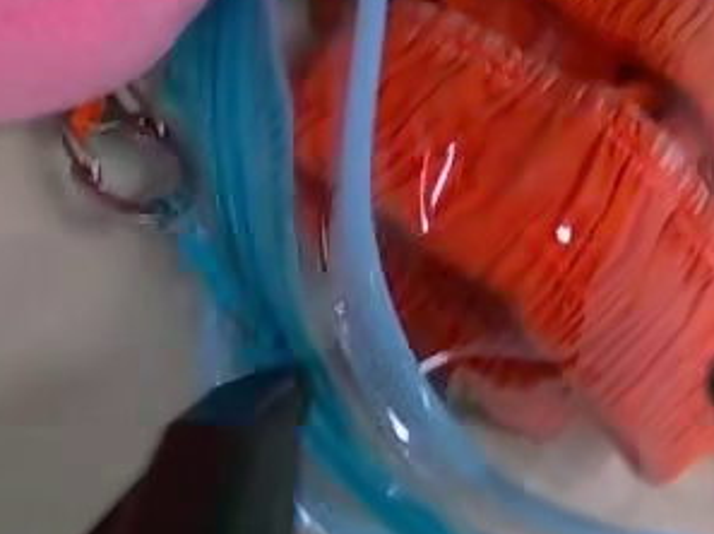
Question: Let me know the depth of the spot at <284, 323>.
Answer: Around 11.2 cm.

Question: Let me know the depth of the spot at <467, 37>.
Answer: Around 11.6 cm.

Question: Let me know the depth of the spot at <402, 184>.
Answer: Around 11.2 cm.

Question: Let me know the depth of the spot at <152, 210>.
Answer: Around 12.5 cm.

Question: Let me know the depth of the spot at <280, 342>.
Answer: Around 11.2 cm.

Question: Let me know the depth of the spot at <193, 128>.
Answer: Around 11.9 cm.

